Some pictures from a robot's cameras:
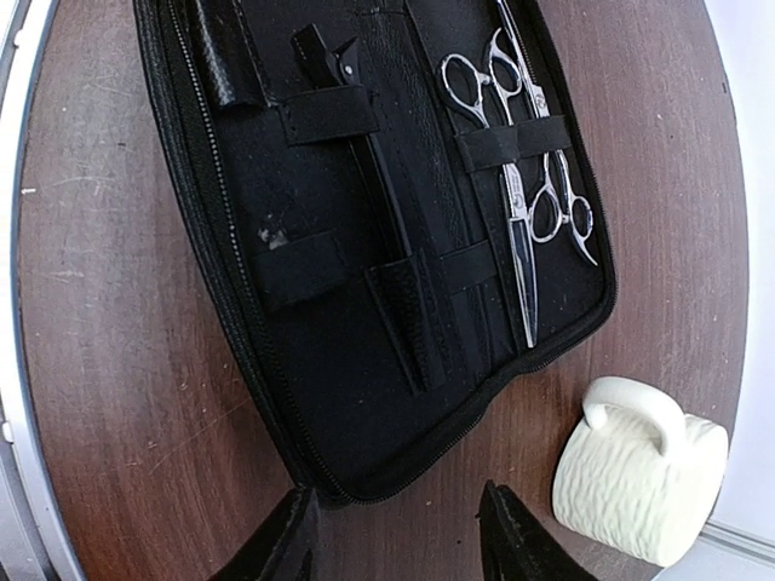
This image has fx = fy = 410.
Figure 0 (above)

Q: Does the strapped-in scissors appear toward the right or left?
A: right
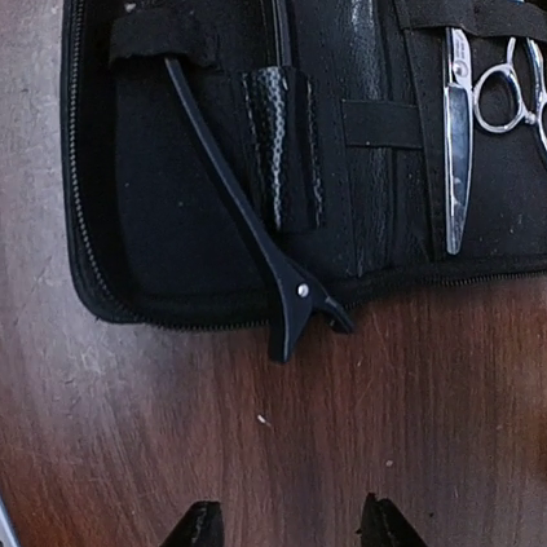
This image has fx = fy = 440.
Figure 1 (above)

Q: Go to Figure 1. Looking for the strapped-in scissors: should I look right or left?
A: right
